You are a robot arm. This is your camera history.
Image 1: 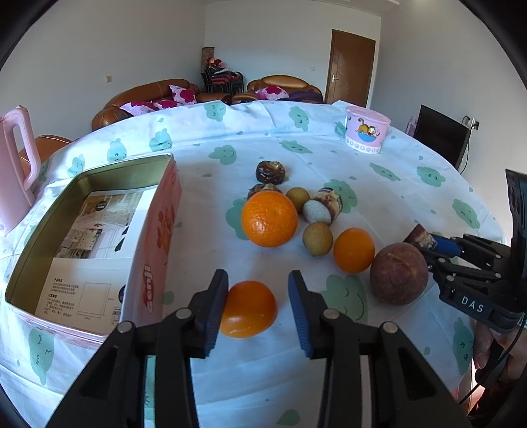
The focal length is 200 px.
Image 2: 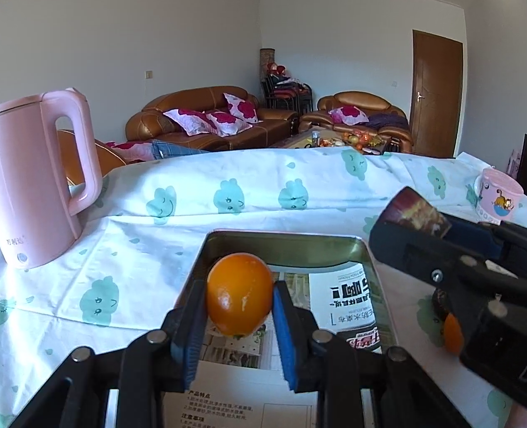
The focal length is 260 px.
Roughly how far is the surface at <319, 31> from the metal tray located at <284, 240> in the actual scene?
Roughly 176 inches
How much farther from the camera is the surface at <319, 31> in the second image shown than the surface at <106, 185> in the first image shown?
123 inches
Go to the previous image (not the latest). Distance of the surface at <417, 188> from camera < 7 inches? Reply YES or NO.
NO
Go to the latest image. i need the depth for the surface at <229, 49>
Roughly 124 inches
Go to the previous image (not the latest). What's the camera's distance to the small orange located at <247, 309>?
Roughly 4 inches
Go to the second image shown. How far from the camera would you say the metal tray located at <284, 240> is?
Roughly 9 inches
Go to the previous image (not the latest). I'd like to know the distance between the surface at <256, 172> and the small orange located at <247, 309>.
Roughly 7 inches
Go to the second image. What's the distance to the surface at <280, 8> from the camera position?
Roughly 133 inches
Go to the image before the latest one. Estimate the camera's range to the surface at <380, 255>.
Roughly 5 inches
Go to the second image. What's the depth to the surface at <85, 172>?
Roughly 10 inches
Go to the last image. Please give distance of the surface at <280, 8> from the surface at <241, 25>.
Roughly 36 inches
